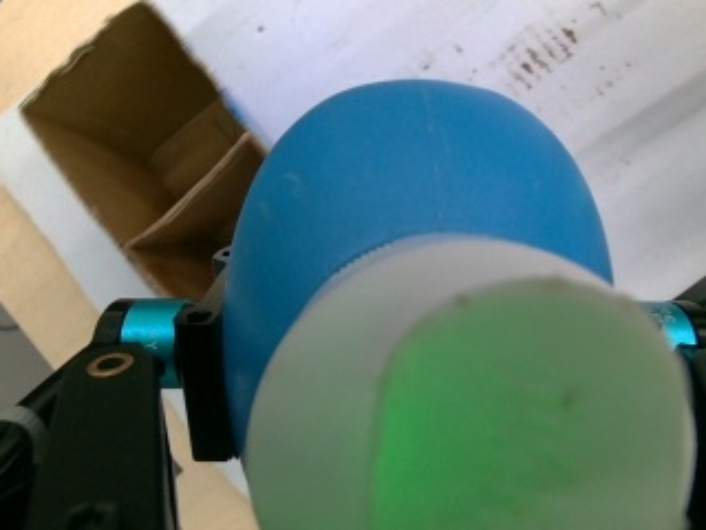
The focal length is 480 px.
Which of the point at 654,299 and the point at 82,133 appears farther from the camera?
the point at 654,299

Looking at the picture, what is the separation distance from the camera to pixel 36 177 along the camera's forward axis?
44.4 cm

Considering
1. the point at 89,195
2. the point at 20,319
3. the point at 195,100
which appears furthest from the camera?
the point at 20,319

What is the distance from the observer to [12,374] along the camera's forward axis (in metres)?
1.21

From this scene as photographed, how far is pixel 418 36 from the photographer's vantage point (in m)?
0.41

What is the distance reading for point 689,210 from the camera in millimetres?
413

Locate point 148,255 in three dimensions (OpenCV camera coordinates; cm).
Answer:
(-12.4, -0.6, 29.0)

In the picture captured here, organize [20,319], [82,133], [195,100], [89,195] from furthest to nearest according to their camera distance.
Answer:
[20,319]
[195,100]
[82,133]
[89,195]

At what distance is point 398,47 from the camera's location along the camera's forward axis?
1.365 feet

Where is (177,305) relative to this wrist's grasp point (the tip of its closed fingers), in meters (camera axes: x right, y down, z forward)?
(-0.049, 0.002, -0.005)

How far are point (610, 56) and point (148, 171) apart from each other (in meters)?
0.41

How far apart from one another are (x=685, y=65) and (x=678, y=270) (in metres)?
0.18

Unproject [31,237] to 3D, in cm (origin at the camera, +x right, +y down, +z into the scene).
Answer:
(-30.2, -2.6, 44.8)

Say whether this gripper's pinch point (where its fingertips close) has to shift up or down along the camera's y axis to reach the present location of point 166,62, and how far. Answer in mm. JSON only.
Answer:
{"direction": "up", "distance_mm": 153}

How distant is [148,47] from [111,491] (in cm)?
33.1

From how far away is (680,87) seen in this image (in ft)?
1.34

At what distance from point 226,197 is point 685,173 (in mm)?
385

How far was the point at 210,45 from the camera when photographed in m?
0.42

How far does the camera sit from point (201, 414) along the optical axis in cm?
10.1

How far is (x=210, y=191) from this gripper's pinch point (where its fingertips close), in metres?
0.21

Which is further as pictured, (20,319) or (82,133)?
(20,319)

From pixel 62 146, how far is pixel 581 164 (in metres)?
0.40

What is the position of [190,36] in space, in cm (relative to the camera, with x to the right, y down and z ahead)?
(-14.4, -20.3, 42.5)

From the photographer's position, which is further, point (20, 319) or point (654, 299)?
point (20, 319)

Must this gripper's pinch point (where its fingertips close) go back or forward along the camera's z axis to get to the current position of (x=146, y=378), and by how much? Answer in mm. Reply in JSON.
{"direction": "back", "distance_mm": 32}

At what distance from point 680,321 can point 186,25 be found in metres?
0.45

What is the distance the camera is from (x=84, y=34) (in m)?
0.43
